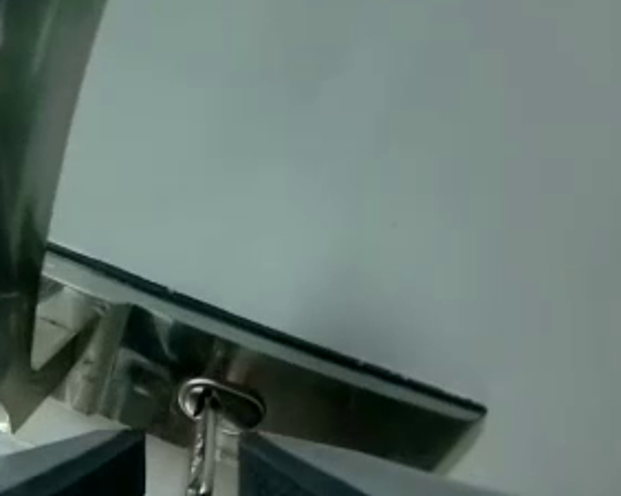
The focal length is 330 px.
Out of the point at 27,375 and the steel plate at 366,395, closest to the camera is the point at 27,375.
The camera sees the lever handle at 14,186 at a depth of 5 cm.
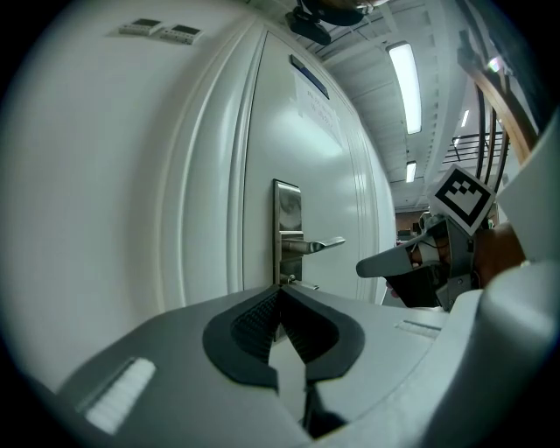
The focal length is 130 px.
Out of the point at 216,218 and the plate at 288,232, closest to the camera is the point at 216,218.
The camera sees the point at 326,208 at a depth of 37 cm.
